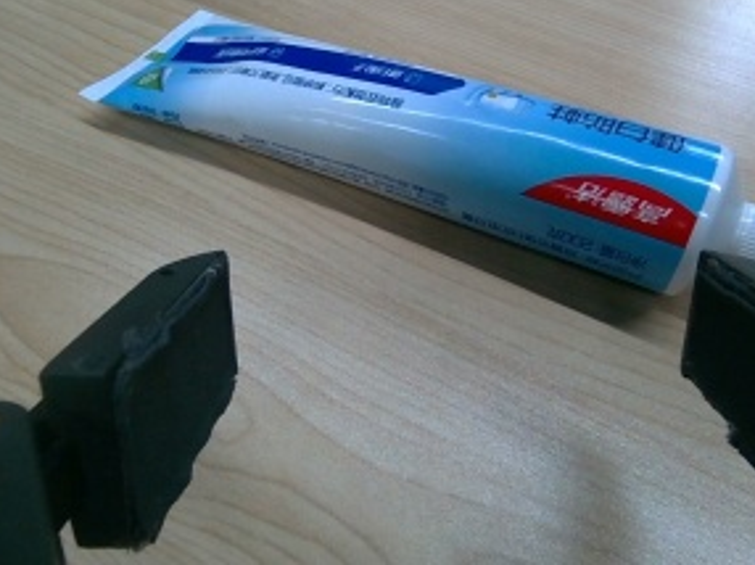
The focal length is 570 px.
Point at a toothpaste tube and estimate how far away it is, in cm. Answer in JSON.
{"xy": [431, 146], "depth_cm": 14.5}
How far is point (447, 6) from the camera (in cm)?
23.4
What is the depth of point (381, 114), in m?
0.150
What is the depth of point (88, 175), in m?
0.179
